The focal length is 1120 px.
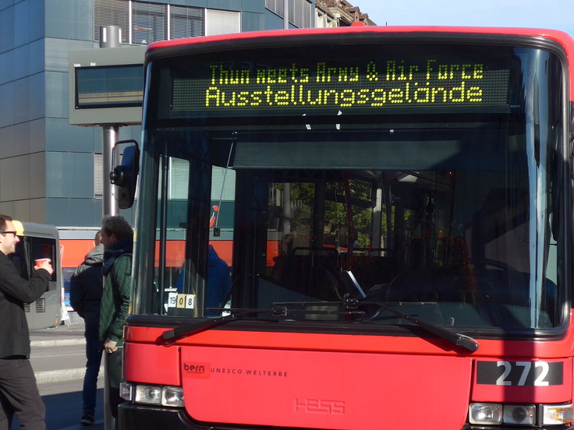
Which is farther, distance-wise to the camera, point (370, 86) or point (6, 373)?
point (6, 373)

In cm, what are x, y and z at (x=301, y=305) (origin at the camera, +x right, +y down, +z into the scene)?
(8, 49, 595)

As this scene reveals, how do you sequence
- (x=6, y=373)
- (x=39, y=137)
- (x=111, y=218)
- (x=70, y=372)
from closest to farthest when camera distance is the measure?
(x=6, y=373) < (x=111, y=218) < (x=70, y=372) < (x=39, y=137)

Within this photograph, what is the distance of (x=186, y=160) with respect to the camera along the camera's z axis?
636 cm

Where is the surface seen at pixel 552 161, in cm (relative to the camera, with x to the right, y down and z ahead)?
(137, -28, 571)

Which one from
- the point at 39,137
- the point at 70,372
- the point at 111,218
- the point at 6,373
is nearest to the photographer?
the point at 6,373

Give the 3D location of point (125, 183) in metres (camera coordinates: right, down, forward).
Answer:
(-0.94, -0.18, 6.58)

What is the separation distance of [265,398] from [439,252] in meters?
1.21

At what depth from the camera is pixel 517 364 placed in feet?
18.1

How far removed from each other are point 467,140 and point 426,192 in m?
0.34

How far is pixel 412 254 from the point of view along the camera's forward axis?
19.1ft

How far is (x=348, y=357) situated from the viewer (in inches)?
227

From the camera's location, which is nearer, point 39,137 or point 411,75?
point 411,75

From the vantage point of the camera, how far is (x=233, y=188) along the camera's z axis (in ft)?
20.6

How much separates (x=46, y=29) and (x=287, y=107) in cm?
3880

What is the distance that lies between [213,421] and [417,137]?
1.89 meters

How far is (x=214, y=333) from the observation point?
19.9 ft

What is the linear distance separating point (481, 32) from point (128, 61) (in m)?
5.10

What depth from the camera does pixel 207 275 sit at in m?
6.24

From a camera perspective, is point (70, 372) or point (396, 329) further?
point (70, 372)

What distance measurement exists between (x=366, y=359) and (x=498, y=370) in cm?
68

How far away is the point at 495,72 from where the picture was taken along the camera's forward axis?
5.81 m

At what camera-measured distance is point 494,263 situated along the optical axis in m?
5.69
